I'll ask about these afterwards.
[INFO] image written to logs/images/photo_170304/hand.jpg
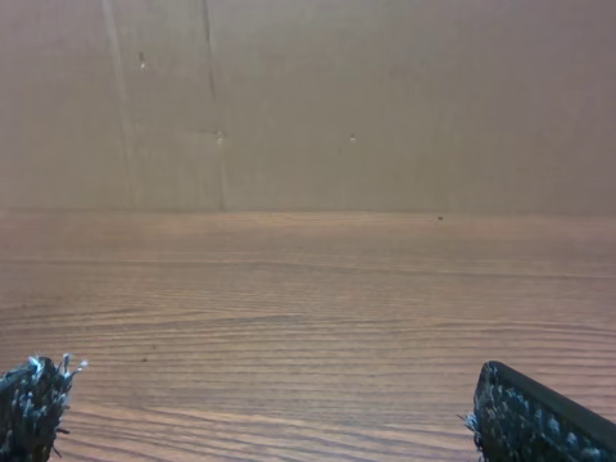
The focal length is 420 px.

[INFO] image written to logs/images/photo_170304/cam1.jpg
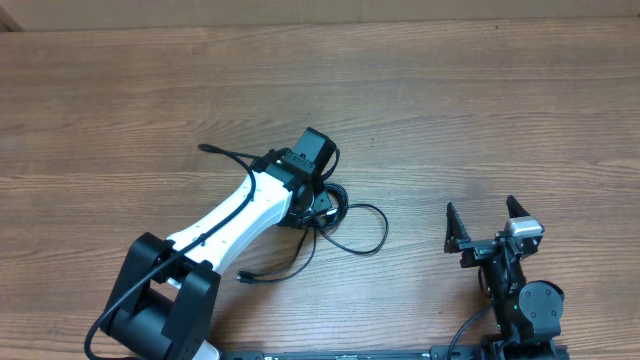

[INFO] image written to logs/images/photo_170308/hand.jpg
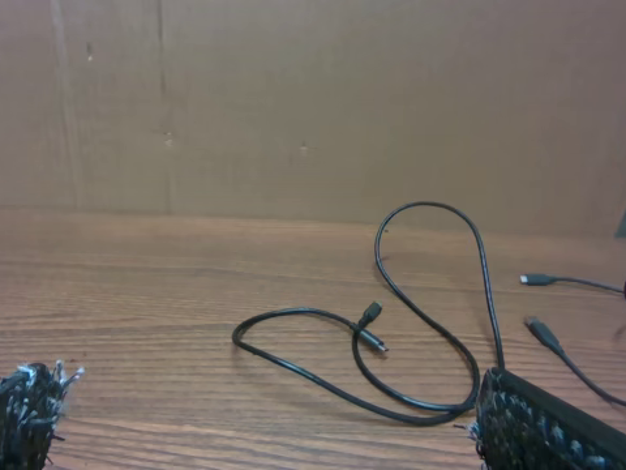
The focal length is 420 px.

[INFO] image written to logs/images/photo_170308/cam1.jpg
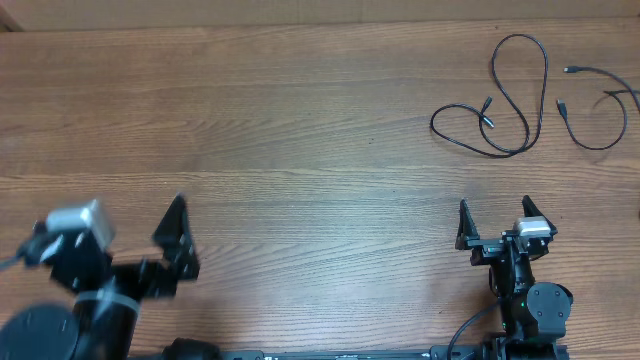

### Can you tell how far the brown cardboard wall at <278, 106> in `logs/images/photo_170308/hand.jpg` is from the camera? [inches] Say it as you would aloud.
Twenty-three inches.

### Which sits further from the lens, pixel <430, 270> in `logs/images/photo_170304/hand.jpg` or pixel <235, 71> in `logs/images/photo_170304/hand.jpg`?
Pixel <235, 71> in `logs/images/photo_170304/hand.jpg`.

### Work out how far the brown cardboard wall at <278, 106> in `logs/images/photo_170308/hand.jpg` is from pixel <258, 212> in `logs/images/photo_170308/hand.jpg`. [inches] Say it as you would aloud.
Six inches.

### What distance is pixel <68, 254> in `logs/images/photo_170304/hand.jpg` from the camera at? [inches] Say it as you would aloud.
Twenty-one inches.

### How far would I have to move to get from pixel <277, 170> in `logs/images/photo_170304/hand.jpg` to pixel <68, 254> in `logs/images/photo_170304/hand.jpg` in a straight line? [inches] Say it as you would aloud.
Twelve inches.

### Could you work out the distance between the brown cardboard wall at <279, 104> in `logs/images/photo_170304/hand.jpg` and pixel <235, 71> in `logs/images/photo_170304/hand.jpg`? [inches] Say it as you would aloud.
Three inches.

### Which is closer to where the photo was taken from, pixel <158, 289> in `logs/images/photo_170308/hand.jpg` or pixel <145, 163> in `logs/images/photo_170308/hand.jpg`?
Pixel <158, 289> in `logs/images/photo_170308/hand.jpg`.

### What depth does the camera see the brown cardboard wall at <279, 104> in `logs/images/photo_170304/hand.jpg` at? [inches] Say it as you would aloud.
Twenty-three inches.

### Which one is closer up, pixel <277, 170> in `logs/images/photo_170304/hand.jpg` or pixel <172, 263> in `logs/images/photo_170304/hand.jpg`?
Pixel <172, 263> in `logs/images/photo_170304/hand.jpg`.

